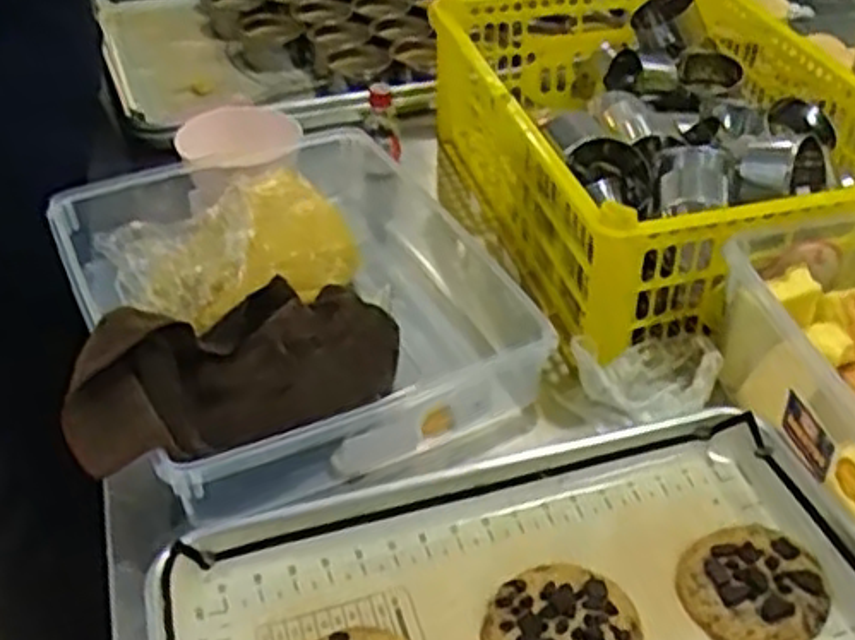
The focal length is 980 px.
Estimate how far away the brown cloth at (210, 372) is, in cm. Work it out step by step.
Opposite edges: (63, 408), (400, 336)
True span ≈ 23.3 cm
Span in the image = sqrt((400 - 63)^2 + (408 - 336)^2) = 345 px
Depth = focal length * true span / span in the image = 980 * 23.3 / 345 = 66.2 cm
